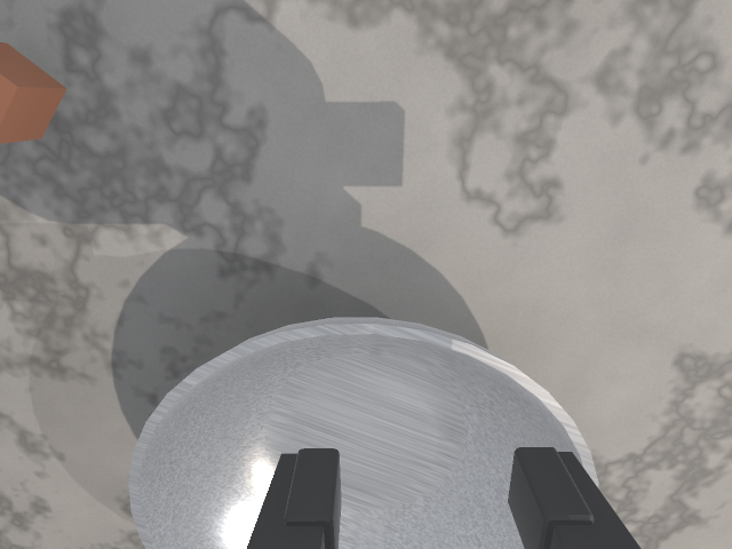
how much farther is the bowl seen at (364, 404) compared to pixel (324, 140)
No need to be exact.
Approximately 32 millimetres.
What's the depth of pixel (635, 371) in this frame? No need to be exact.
Approximately 158 millimetres.
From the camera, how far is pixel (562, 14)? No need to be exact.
Approximately 116 millimetres.
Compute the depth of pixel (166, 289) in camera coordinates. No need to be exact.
Approximately 151 millimetres.
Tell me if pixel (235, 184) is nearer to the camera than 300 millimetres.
Yep.
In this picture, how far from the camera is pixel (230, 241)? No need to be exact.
Approximately 144 millimetres.
